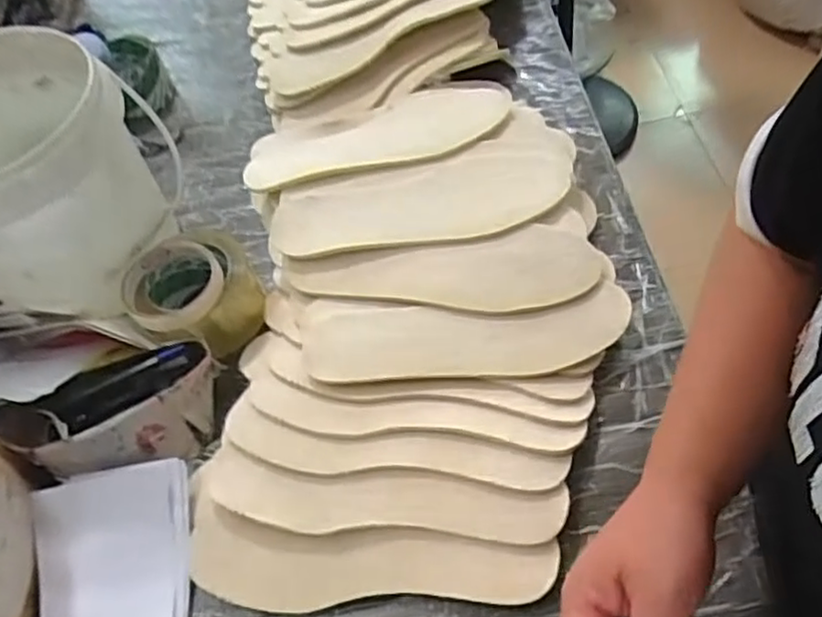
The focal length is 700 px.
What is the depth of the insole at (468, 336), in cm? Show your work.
Opposite edges: (303, 359), (630, 321)
Real span ≈ 27.4 cm
Apparent span = √((630 − 303)² + (359 − 321)²) = 329 px
Distance from the camera = focal length × real span / apparent span = 700 × 27.4 / 329 = 58.3 cm
